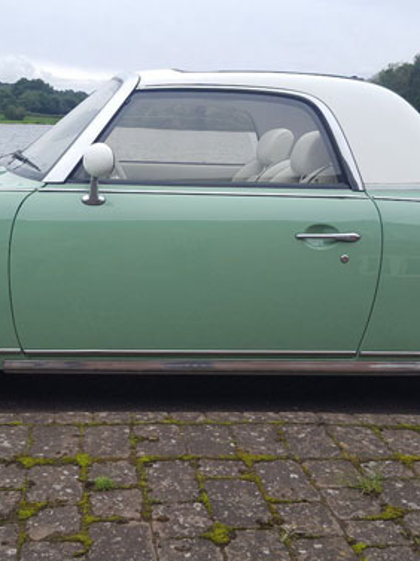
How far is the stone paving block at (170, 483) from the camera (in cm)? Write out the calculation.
Edge pixels: (149, 482), (197, 482)
Physical size ≈ 17.0 cm
Size in pixels = 197 - 149 = 48 px
Focal length ≈ 780 px
Depth = focal length · physical size / size in pixels = 780 · 17.0 / 48 = 276.2 cm
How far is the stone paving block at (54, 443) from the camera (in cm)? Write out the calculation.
Edge pixels: (29, 448), (79, 447)
Physical size ≈ 19.7 cm
Size in pixels = √((79 - 29)² + (448 - 447)²) = 50 px
Depth = focal length · physical size / size in pixels = 780 · 19.7 / 50 = 307.3 cm
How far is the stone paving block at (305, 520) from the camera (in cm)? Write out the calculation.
Edge pixels: (282, 524), (340, 528)
Physical size ≈ 19.2 cm
Size in pixels = √((340 - 282)² + (528 - 524)²) = 58 px
Depth = focal length · physical size / size in pixels = 780 · 19.2 / 58 = 258.2 cm
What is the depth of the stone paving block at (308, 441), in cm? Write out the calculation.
Edge pixels: (285, 441), (334, 441)
Physical size ≈ 19.4 cm
Size in pixels = 334 - 285 = 49 px
Depth = focal length · physical size / size in pixels = 780 · 19.4 / 49 = 308.8 cm
